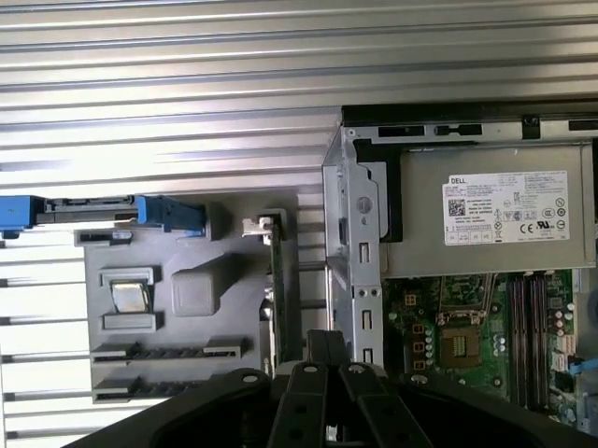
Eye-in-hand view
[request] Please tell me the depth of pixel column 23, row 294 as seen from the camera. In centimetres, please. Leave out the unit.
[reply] 37.8
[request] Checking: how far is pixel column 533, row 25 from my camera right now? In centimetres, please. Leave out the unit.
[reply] 37.6
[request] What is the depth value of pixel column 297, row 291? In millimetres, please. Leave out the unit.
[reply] 376
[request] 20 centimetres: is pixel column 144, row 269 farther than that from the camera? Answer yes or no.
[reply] yes
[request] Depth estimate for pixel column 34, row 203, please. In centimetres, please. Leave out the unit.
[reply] 22.1
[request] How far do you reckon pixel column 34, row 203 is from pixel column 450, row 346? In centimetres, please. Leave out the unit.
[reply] 36.9
